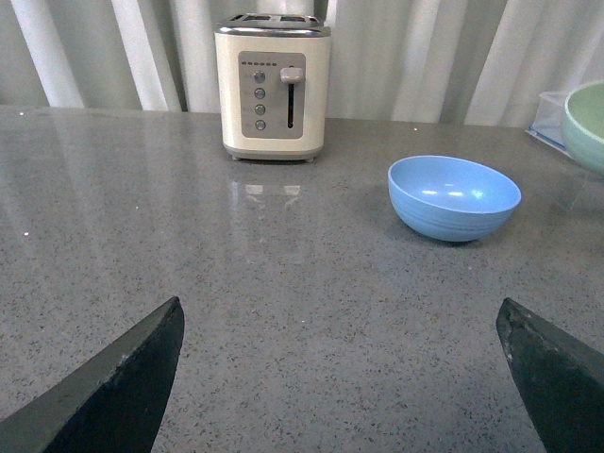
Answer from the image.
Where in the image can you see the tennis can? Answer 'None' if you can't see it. None
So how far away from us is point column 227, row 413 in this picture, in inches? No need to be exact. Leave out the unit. 9
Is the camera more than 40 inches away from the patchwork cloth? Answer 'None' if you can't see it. None
